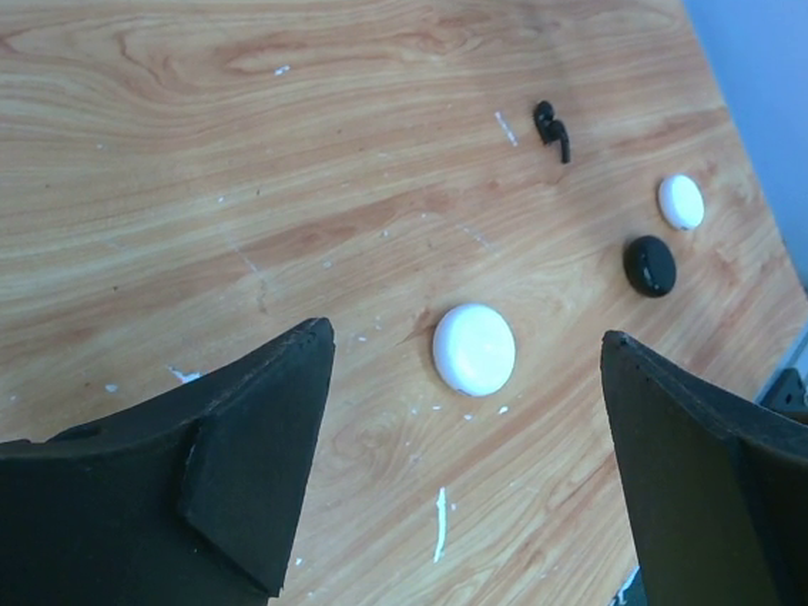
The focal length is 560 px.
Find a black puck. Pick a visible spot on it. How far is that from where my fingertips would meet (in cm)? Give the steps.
Where the fingertips would meet: pixel (462, 338), depth ≈ 14.9 cm
Black puck: pixel (650, 267), depth ≈ 41.6 cm
Ahead = object depth - fingertip depth = 41.6 - 14.9 = 26.7 cm
Right of the fingertips ≈ 14.0 cm
Down from the fingertips ≈ -2.0 cm
Total distance = √(ahead² + right² + down²) = √(26.7² + 14.0² + (-2.0)²) = 30.2 cm
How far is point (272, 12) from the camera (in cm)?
28.8
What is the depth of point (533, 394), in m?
0.336
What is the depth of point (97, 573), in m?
0.062
